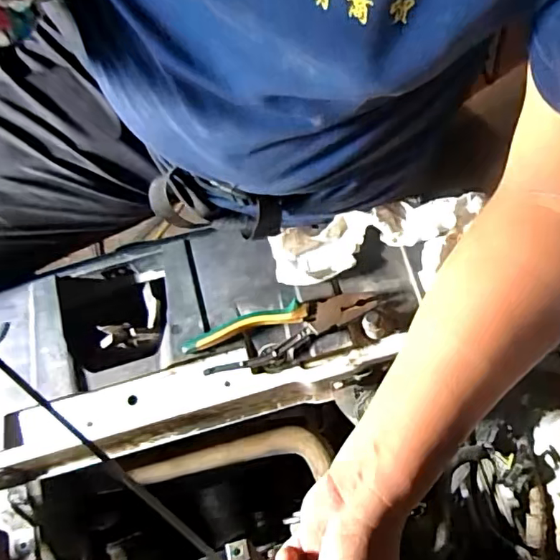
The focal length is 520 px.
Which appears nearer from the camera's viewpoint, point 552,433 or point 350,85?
point 350,85

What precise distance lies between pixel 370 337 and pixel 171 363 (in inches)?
8.05

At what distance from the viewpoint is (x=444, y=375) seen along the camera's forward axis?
32.9cm

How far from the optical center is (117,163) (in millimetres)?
578

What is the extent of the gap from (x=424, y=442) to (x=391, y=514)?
5.2cm

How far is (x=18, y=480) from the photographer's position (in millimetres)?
542

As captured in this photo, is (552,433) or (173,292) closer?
(173,292)

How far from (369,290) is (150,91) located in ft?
0.90

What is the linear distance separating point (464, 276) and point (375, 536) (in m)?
0.19

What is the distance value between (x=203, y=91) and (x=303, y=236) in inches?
8.27

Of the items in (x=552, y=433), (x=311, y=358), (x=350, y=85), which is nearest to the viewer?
(x=350, y=85)

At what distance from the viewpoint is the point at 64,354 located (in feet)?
1.84

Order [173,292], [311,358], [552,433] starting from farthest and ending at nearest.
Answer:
[552,433], [173,292], [311,358]

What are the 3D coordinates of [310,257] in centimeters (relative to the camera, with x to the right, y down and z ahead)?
(3.8, -2.0, 56.1)

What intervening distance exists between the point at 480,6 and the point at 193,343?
389 millimetres

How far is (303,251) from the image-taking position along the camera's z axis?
565 mm

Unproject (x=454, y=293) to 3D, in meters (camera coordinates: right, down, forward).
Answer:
(0.123, 0.011, 0.346)

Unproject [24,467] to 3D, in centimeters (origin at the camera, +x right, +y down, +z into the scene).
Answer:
(-25.1, 19.3, 53.5)

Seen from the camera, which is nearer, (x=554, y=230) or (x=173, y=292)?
(x=554, y=230)

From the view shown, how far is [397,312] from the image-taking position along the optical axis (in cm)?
52.2

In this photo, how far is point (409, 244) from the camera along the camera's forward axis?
55.1 centimetres

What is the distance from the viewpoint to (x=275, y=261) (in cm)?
56.9

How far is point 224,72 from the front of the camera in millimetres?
358
